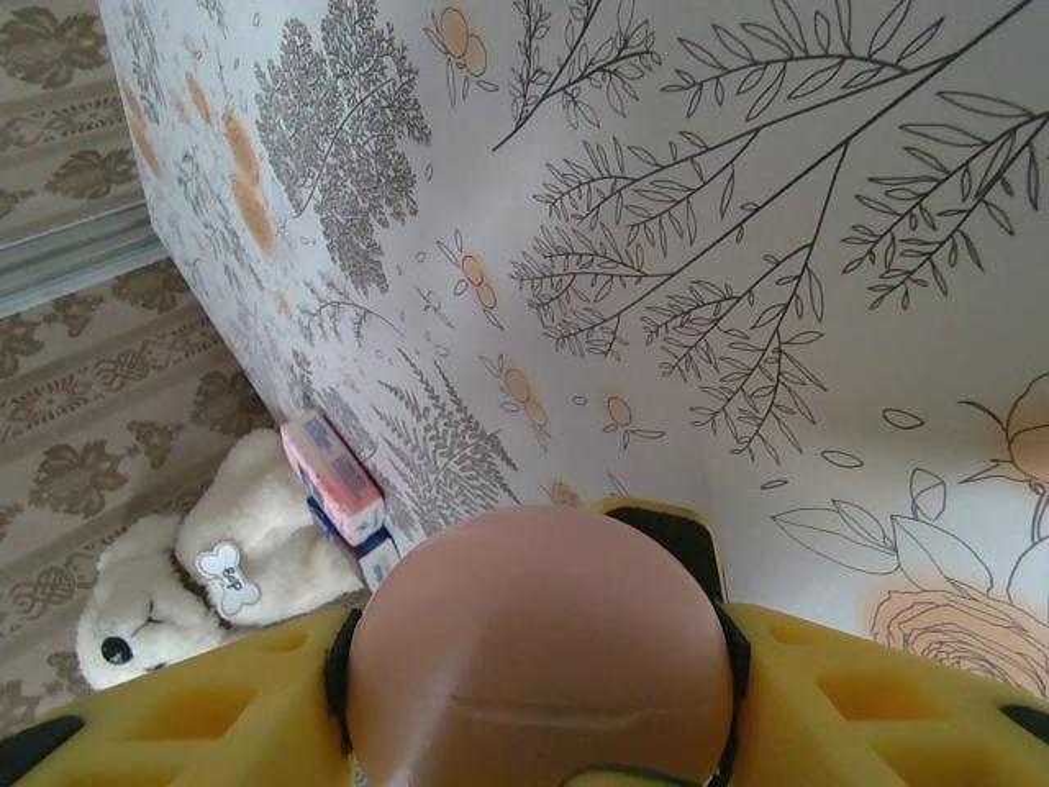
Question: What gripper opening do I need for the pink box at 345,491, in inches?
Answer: 1.4 in.

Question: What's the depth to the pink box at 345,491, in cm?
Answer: 37.8 cm.

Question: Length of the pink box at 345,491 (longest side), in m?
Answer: 0.086 m.

